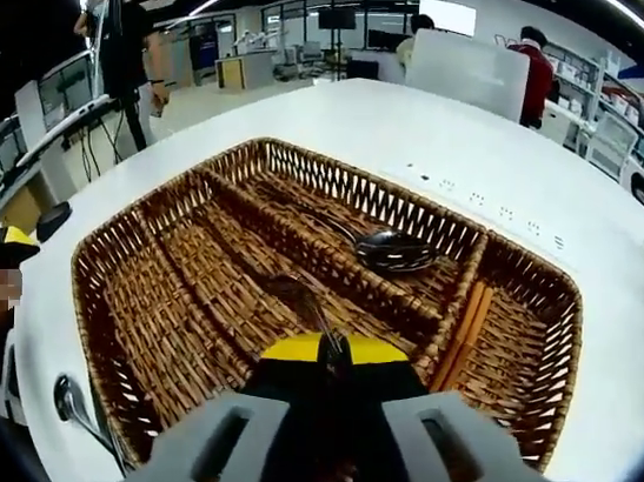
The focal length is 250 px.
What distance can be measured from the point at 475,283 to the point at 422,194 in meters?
0.133

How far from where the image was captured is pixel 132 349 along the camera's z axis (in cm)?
13.6

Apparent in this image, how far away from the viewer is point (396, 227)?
213mm

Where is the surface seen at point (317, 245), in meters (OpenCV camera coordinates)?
(-0.003, 0.002, 0.156)

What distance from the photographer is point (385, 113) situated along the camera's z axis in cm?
47.3

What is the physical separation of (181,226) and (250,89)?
4.601 metres

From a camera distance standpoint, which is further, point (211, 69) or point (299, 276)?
point (211, 69)

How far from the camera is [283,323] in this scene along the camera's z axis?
0.162 metres

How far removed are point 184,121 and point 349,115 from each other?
3.265 meters

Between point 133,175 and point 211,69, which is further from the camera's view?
point 211,69

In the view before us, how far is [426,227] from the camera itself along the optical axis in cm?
18.8

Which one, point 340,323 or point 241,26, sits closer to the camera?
point 340,323

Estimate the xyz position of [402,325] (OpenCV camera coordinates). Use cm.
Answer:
(5.0, 5.4, 14.6)

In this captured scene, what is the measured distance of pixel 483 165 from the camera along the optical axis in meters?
0.326

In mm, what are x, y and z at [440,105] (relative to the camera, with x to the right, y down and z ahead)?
(334, -381, 568)

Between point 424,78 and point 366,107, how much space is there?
0.476 meters

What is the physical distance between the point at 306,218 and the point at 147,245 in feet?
0.558

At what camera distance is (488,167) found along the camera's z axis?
32.2 cm

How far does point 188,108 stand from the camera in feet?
10.524

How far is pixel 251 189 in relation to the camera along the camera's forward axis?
266 millimetres

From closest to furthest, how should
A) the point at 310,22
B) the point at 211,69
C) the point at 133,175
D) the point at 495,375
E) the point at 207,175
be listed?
the point at 495,375
the point at 207,175
the point at 133,175
the point at 310,22
the point at 211,69

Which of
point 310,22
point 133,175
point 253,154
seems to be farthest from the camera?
point 310,22

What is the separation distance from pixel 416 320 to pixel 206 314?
143mm
